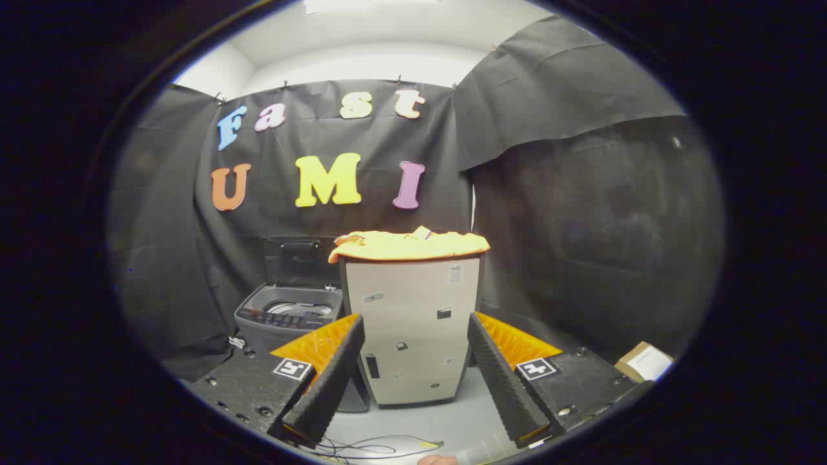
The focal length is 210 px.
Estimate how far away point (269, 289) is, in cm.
66.4
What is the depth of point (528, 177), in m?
0.678
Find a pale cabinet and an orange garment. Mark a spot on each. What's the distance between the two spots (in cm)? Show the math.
Pale cabinet: at (413, 329), depth ≈ 54.7 cm
Orange garment: at (408, 246), depth ≈ 53.4 cm
Difference across the image ≈ 28.3 cm
Depth difference = 54.7 - 53.4 = 1.3 cm
Straight-line distance = √(difference across the image² + depth difference²) = √(28.3² + 1.3²) = 28.3 cm
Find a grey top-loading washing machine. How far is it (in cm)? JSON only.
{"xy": [287, 316], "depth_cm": 51.9}
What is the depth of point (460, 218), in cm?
113.6
